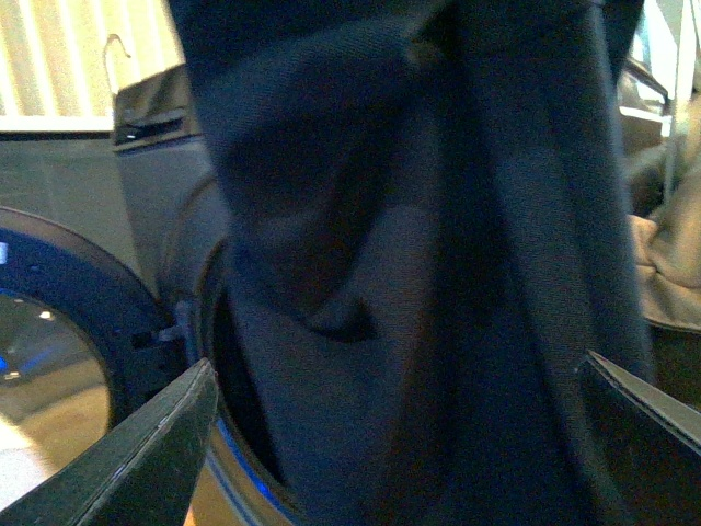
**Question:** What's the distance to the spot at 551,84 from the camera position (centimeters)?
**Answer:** Looks like 10.2 centimeters.

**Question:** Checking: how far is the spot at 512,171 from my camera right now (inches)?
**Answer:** About 4.3 inches.

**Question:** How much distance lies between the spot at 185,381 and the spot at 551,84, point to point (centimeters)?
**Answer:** Roughly 10.5 centimeters in a straight line.

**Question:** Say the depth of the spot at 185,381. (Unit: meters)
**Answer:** Depth: 0.088 meters.

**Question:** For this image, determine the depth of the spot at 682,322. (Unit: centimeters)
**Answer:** About 21.8 centimeters from the camera.

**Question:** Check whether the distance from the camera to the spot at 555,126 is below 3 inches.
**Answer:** no

